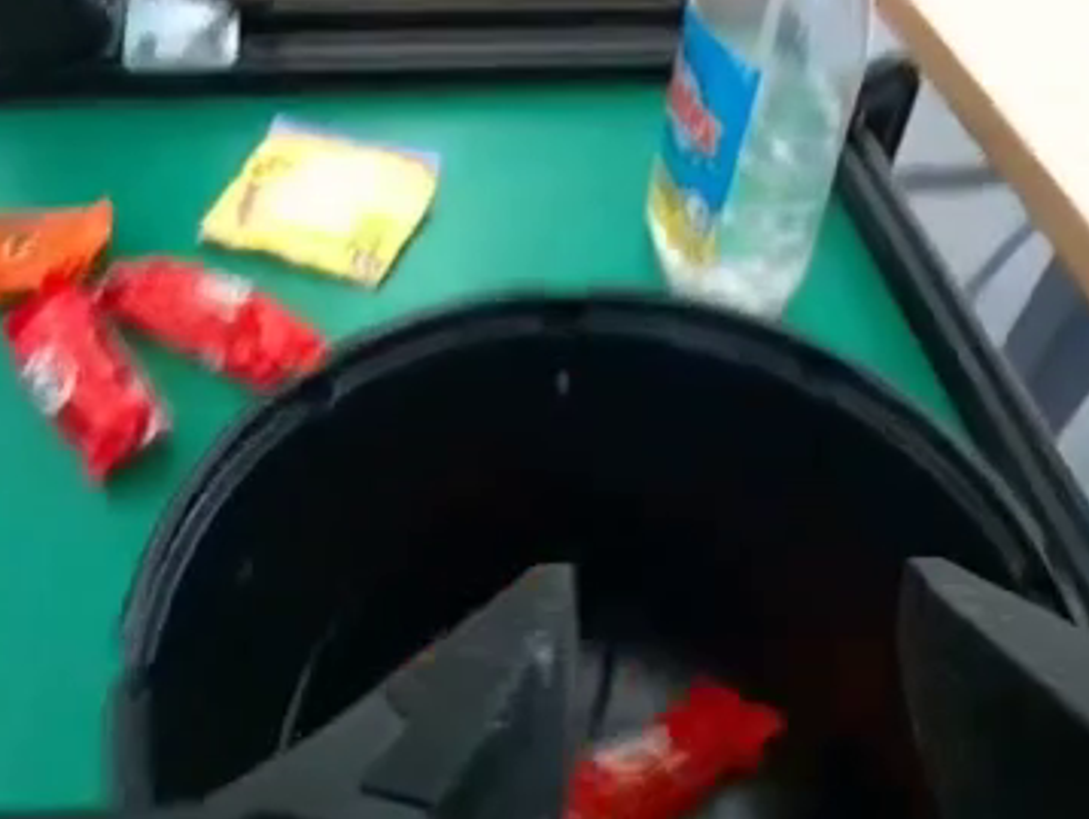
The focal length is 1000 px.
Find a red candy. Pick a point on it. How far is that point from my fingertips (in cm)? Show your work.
Where the fingertips would meet: at (737, 622), depth: about 10.9 cm
Red candy: at (667, 771), depth: about 28.4 cm
Ahead = object depth - fingertip depth = 28.4 - 10.9 = 17.5 cm
Right of the fingertips: about -0.3 cm
Down from the fingertips: about 7.2 cm
Straight-line distance = sqrt(ahead^2 + right^2 + down^2) = sqrt(17.5^2 + (-0.3)^2 + 7.2^2) = 18.9 cm
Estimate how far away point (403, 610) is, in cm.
25.9
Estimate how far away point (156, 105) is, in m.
0.463
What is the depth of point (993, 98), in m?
0.515
